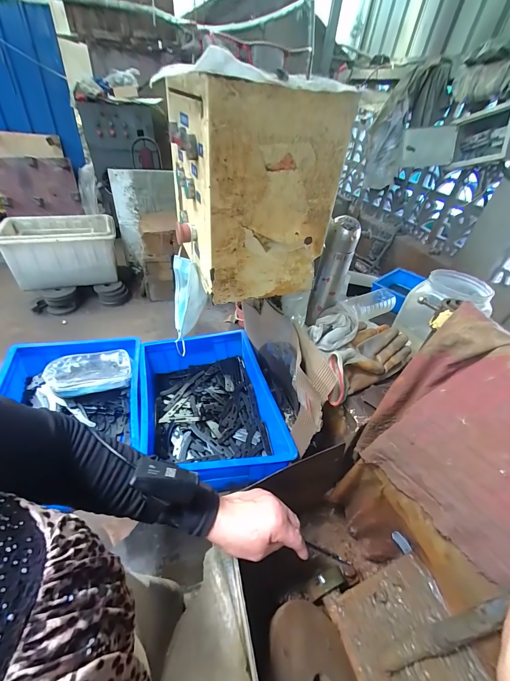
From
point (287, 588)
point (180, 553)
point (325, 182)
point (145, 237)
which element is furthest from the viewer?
point (145, 237)

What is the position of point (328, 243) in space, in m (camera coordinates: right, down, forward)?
(0.148, -0.194, 0.578)

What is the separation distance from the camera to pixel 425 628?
34.0cm

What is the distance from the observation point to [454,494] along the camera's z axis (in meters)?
0.34

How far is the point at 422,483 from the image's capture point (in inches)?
14.35

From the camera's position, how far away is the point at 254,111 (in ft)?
1.12

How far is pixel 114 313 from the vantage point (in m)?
2.15

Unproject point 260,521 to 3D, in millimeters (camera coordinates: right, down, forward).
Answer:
(6, 223, 357)

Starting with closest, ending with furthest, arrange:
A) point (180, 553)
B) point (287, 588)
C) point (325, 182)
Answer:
1. point (325, 182)
2. point (287, 588)
3. point (180, 553)

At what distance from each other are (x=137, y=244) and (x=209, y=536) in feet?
7.63

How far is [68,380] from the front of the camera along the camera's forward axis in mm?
703

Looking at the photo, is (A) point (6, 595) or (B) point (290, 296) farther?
(B) point (290, 296)

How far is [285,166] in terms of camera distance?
387 mm

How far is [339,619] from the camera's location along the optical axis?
1.442 ft

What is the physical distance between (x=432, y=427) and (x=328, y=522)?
1.124 ft

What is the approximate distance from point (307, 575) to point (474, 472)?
0.33 meters

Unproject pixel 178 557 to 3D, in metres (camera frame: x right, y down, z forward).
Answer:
(-0.280, 0.792, 1.057)

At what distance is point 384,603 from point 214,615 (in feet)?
0.79

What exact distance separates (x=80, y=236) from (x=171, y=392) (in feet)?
5.39

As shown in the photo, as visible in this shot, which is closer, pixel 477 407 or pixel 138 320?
pixel 477 407

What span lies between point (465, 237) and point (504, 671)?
9.280 feet

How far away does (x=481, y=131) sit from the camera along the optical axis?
201.5 centimetres

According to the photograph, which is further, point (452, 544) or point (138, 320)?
point (138, 320)
